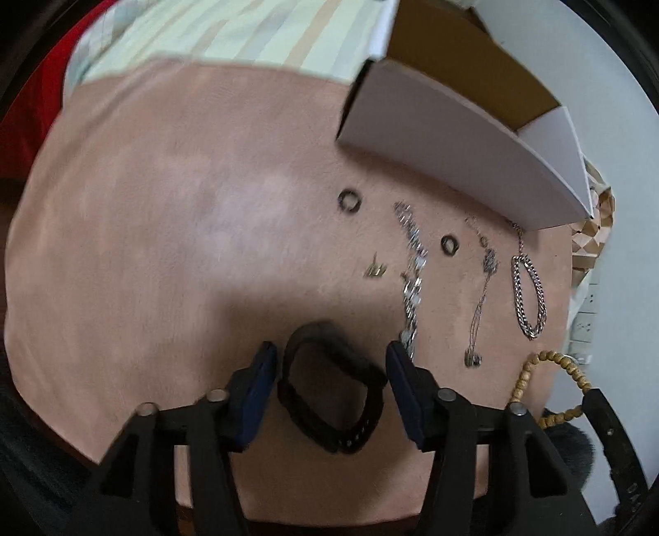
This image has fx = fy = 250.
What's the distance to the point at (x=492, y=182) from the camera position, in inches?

5.1 in

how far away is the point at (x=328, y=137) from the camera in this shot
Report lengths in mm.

143 mm

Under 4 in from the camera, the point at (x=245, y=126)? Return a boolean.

false

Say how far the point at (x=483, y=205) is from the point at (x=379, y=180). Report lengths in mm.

89 mm

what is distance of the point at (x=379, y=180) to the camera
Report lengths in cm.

14.7 cm

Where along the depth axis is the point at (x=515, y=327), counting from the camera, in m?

0.166 m

